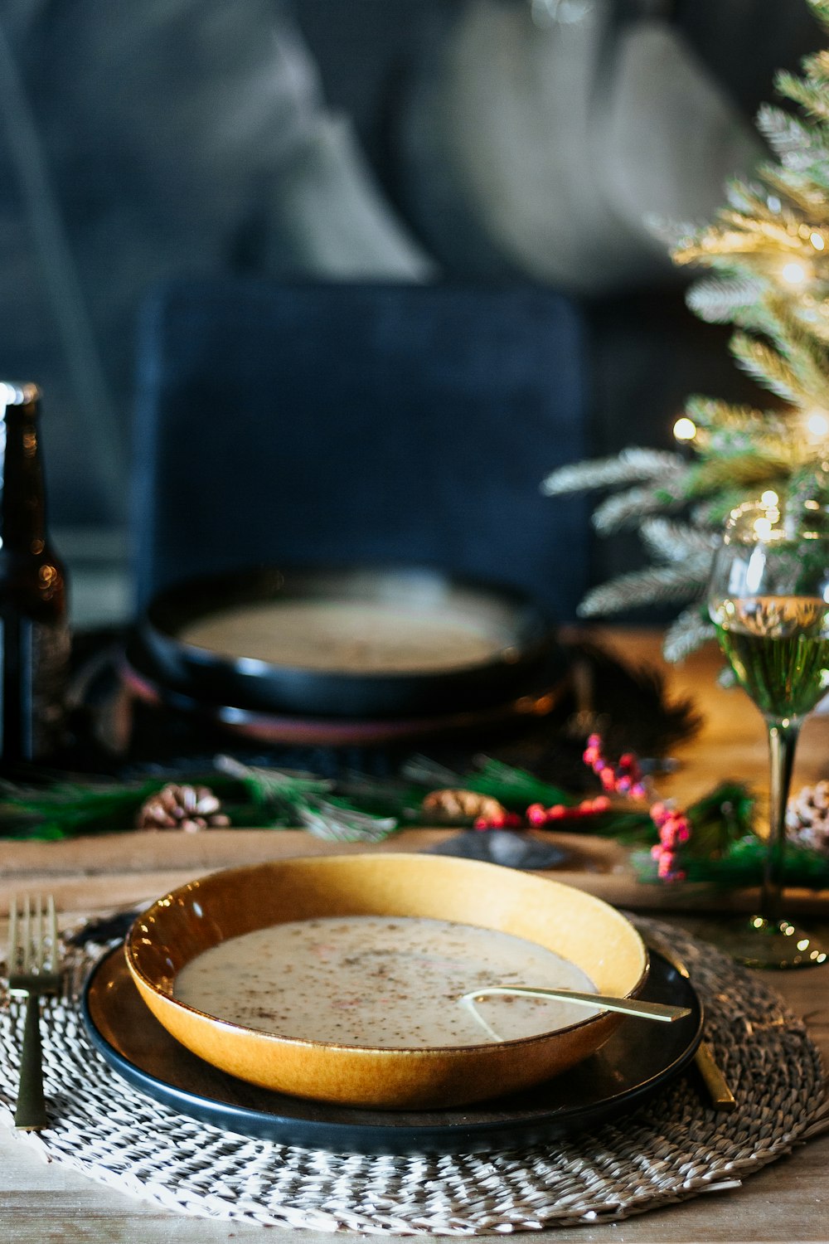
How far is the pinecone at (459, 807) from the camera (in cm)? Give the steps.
Edges: (422, 804), (505, 809)
True span across the line of sight ≈ 5.1 cm
Span in pixels = √((505 - 422)² + (809 - 804)²) = 83 px
Focal length ≈ 2840 px
Depth = focal length × true span / span in pixels = 2840 × 5.1 / 83 = 174.5 cm
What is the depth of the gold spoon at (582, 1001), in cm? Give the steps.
Edges: (485, 1030), (688, 1008)
True span across the line of sight ≈ 9.8 cm
Span in pixels = √((688 - 485)² + (1030 - 1008)²) = 204 px
Depth = focal length × true span / span in pixels = 2840 × 9.8 / 204 = 136.4 cm
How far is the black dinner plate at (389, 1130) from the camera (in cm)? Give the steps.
Edges: (89, 1037), (701, 1041)
True span across the line of sight ≈ 29.4 cm
Span in pixels = √((701 - 89)² + (1041 - 1037)²) = 612 px
Depth = focal length × true span / span in pixels = 2840 × 29.4 / 612 = 136.4 cm
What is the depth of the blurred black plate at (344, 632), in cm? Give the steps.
Edges: (137, 640), (550, 640)
True span across the line of sight ≈ 28.1 cm
Span in pixels = 550 - 137 = 413 px
Depth = focal length × true span / span in pixels = 2840 × 28.1 / 413 = 193.2 cm
